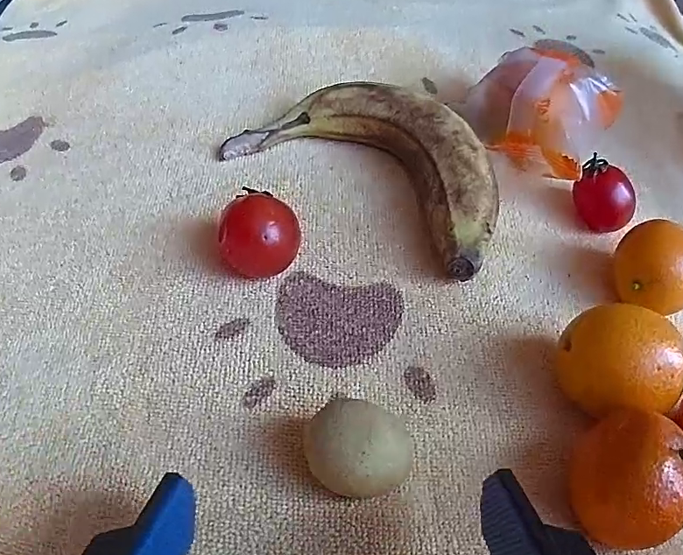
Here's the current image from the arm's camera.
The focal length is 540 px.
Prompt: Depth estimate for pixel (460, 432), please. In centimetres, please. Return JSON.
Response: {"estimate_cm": 15.2}

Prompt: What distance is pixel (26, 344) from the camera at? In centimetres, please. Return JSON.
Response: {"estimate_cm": 15.8}

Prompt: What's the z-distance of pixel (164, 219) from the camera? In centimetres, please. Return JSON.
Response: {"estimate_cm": 20.1}

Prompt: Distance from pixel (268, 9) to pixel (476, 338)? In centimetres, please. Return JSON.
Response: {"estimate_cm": 27.7}

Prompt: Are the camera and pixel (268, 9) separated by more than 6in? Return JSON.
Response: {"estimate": true}

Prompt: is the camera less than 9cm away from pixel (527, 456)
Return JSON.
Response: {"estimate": false}

